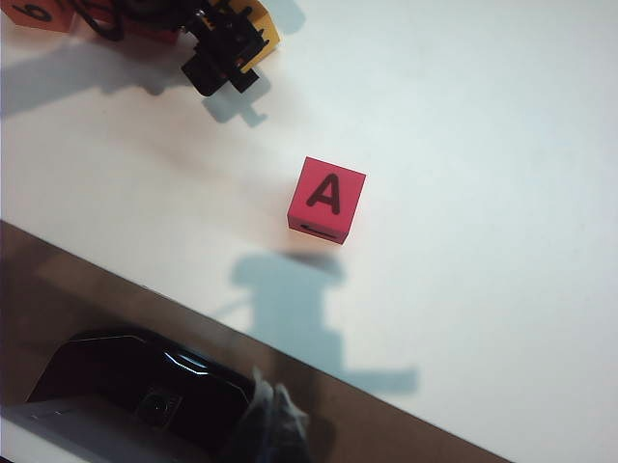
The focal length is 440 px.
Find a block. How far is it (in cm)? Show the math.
Location: (326, 195)
Edges: (296, 191), (354, 209)
Size in the image = sqrt((354 - 296)^2 + (209 - 191)^2) = 61 px
Physical size ≈ 4.7 cm
Depth = focal length * physical size / size in the image = 440 * 4.7 / 61 = 33.9 cm
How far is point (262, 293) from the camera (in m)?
0.377
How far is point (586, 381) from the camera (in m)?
0.372
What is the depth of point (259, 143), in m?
0.404
